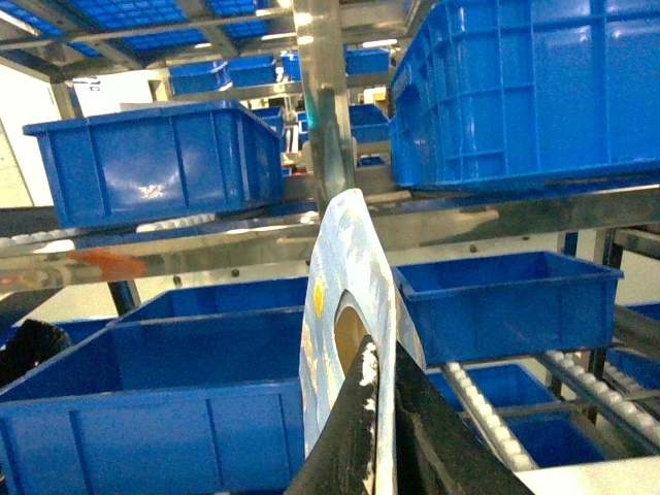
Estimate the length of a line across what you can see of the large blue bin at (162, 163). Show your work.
Real size ≈ 47.7 cm
Endpoints: (48, 177), (278, 149)
Size in the image = √((278 - 48)² + (177 - 149)²) = 232 px
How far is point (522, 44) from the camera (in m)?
0.355
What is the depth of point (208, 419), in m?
0.562
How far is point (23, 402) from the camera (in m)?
0.554
